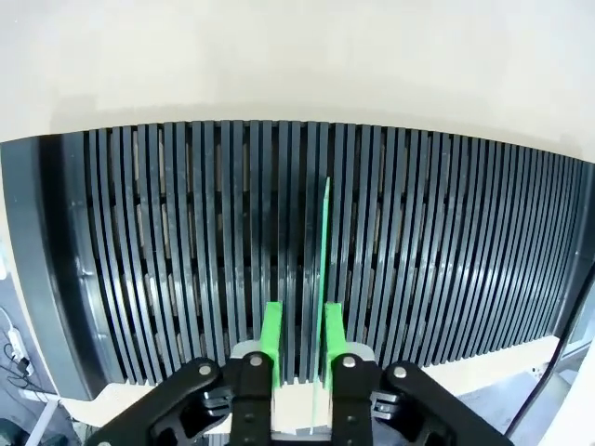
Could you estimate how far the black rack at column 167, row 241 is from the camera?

About 18.8 centimetres

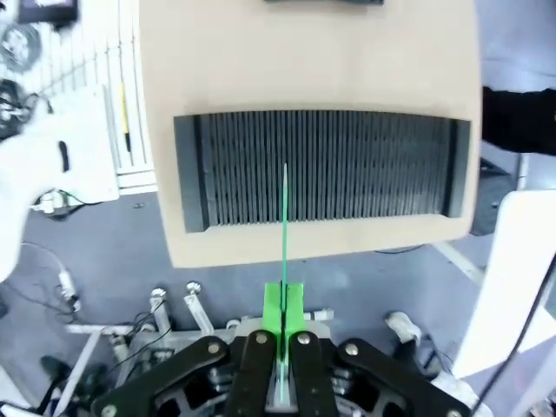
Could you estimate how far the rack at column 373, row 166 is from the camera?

About 48.3 centimetres

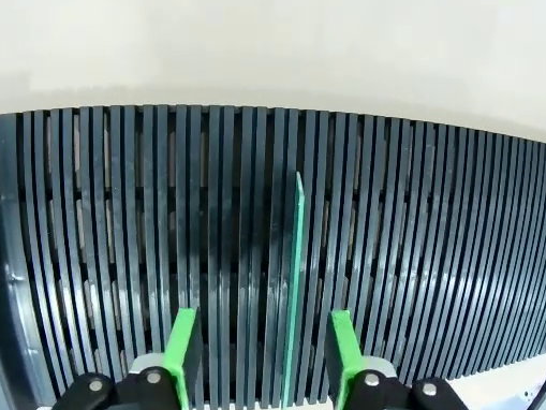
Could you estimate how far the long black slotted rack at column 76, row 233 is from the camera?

About 17.6 centimetres

